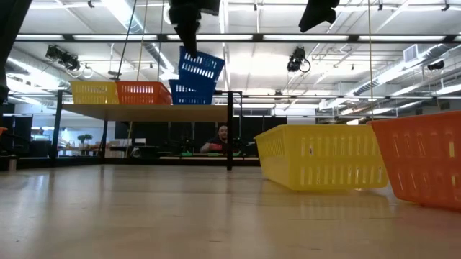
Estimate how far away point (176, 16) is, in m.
0.446
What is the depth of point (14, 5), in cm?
39.7
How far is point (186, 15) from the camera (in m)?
0.448
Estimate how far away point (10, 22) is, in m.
0.400
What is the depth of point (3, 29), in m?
0.391
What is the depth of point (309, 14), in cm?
54.7
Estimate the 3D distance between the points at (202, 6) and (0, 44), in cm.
36.6
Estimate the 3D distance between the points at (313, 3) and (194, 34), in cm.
28.5
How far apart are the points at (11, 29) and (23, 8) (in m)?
0.046
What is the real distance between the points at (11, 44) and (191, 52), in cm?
32.8
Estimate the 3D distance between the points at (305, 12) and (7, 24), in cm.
58.2
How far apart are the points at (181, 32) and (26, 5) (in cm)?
27.8
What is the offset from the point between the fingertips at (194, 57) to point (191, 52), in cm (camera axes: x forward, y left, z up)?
-1.3, 0.5, 1.0
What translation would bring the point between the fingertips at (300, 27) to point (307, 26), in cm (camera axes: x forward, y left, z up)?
0.4, -1.9, 0.4
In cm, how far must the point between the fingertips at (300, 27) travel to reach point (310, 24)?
2.6
